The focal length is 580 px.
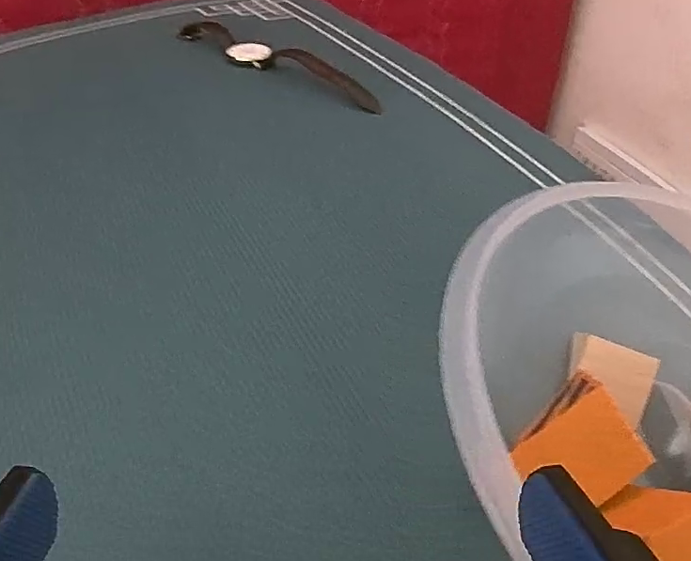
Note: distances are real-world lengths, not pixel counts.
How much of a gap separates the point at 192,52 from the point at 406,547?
0.35m

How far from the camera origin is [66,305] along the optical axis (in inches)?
7.91

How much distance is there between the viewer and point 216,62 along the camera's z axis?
36.8 centimetres

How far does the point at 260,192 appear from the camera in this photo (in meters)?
0.26

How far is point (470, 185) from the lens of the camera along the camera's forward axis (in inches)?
11.28

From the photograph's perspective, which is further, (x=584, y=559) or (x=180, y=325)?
(x=180, y=325)

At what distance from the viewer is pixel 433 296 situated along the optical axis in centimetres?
22.5

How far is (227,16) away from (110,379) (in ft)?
1.21

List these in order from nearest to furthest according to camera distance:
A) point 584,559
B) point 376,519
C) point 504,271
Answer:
point 584,559 < point 376,519 < point 504,271

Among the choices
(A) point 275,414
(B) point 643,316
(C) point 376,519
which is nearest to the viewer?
(C) point 376,519

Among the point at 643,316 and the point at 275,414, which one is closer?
the point at 275,414

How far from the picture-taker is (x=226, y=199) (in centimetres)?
25.8

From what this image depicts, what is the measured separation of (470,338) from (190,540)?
0.10 meters

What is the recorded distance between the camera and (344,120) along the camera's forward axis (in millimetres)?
322

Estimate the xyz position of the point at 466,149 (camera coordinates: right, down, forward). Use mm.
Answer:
(68, -73, 313)

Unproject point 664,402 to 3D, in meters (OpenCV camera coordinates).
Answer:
(0.123, 0.045, 0.194)

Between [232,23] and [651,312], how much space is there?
14.73 inches

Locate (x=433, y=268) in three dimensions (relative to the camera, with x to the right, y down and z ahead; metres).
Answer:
(0.037, -0.005, 0.238)

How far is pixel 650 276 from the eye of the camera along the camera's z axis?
0.25 m

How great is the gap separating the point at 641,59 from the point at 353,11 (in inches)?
17.74

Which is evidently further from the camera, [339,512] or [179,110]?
[179,110]

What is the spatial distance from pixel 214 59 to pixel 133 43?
0.08m

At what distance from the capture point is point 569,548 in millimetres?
87
